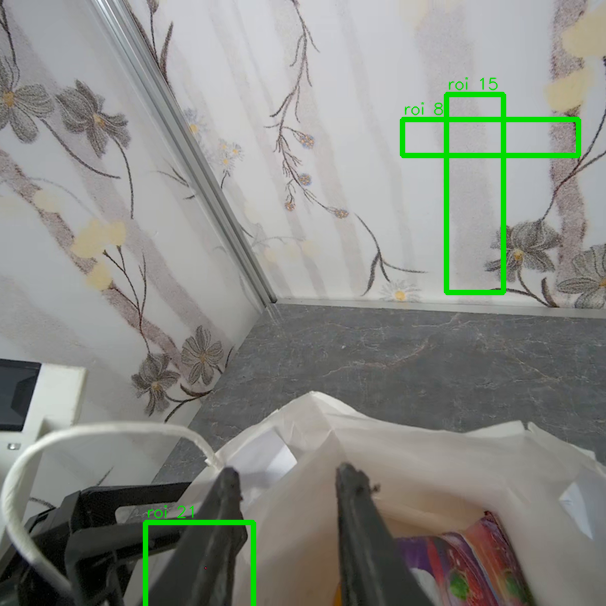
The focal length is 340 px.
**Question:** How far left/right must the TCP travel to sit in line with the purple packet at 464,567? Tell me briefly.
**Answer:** My estimate is 10.5 cm to the right.

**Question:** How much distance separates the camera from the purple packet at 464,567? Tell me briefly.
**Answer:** It's roughly 19.8 cm from the lens.

